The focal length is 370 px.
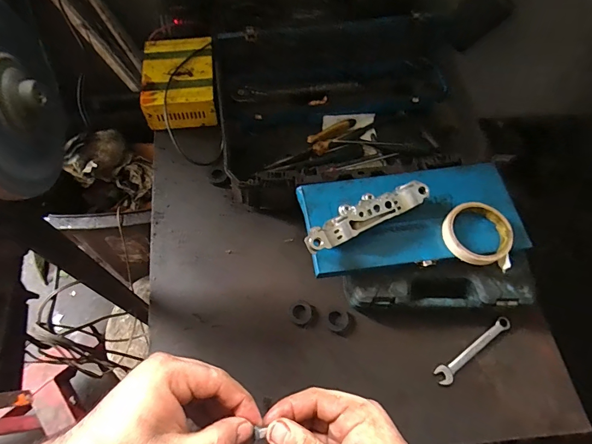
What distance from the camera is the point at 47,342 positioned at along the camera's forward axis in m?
0.516

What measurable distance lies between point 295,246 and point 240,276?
0.364 ft

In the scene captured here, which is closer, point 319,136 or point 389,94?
point 319,136

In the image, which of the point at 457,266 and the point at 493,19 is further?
the point at 493,19

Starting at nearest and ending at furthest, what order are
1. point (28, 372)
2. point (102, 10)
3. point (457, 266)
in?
point (457, 266) < point (102, 10) < point (28, 372)

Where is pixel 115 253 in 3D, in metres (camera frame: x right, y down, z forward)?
(-0.558, 0.099, 1.092)

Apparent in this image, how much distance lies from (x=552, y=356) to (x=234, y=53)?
74.4 centimetres

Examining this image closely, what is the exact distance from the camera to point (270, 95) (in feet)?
2.366

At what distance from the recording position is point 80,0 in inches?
34.99

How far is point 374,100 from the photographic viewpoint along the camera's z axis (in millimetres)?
763

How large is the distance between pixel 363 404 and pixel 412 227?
1.156 ft

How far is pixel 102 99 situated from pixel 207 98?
59.2 centimetres

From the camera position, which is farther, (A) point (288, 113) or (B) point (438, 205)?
(A) point (288, 113)

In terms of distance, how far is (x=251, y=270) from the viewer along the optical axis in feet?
2.103

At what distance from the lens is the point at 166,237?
63.3 cm

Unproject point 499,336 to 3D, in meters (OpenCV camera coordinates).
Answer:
(0.308, 0.175, 0.594)

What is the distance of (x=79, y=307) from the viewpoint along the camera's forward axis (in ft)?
4.646

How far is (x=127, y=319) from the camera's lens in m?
1.124

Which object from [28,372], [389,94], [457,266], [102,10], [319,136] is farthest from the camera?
[28,372]

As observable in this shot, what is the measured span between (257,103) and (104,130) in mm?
628

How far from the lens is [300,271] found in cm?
65.1

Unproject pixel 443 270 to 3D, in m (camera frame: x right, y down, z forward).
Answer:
(0.223, 0.075, 0.586)

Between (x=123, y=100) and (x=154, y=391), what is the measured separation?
3.669ft
